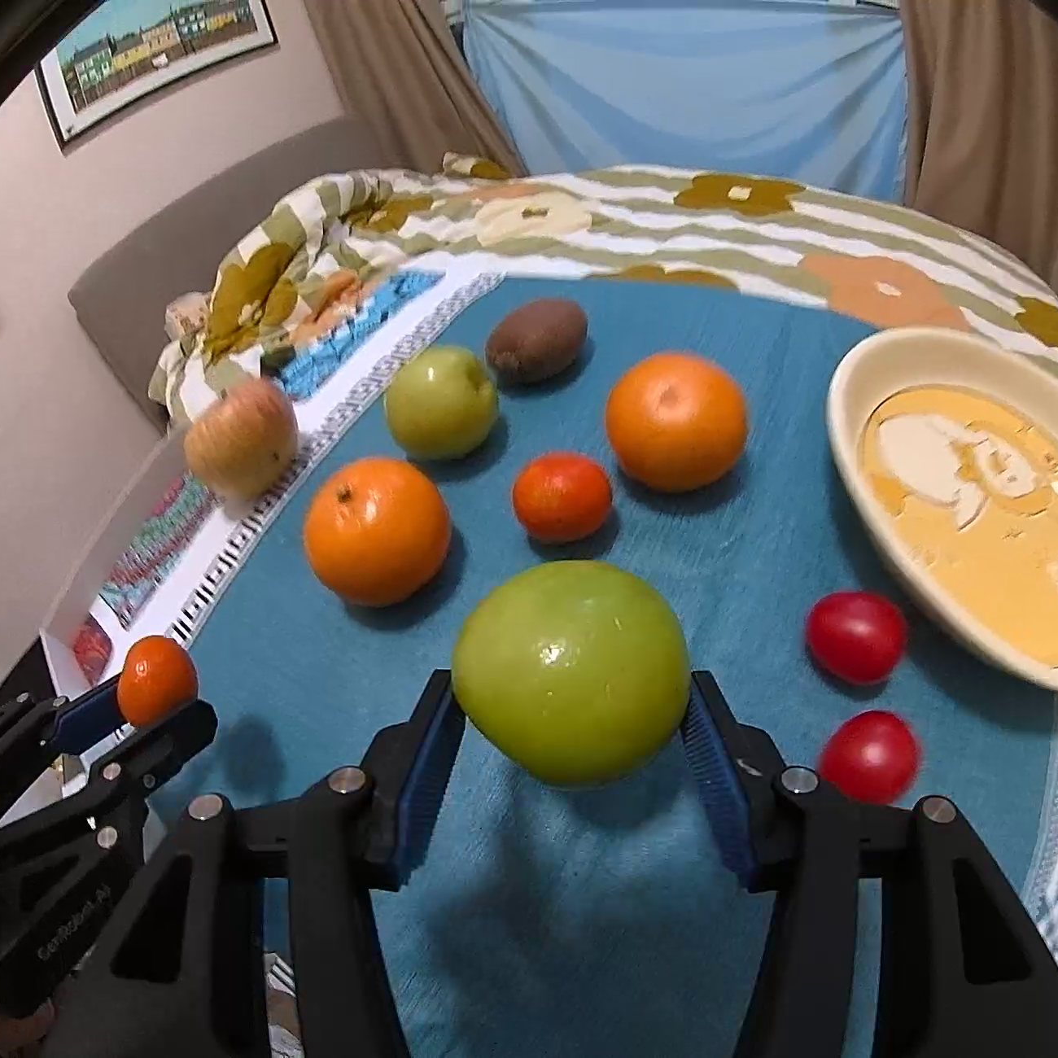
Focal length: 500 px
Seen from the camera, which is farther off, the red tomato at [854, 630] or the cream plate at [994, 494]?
the cream plate
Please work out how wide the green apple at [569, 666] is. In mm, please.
47 millimetres
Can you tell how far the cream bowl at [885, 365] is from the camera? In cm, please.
19.8 centimetres
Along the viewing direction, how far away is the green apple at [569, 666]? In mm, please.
89 millimetres
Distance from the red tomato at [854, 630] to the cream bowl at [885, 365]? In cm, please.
15.0 centimetres
